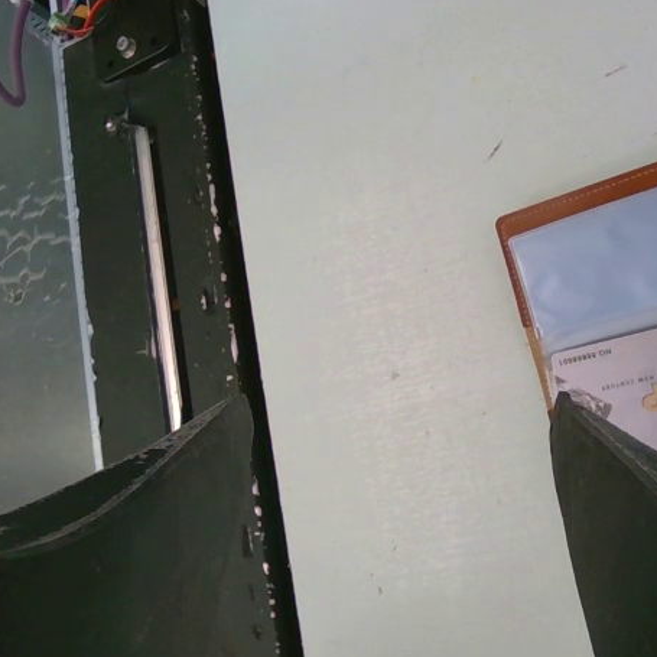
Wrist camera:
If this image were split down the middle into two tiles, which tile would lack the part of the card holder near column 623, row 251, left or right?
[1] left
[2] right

1

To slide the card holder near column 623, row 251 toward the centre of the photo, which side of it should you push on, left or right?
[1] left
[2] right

2

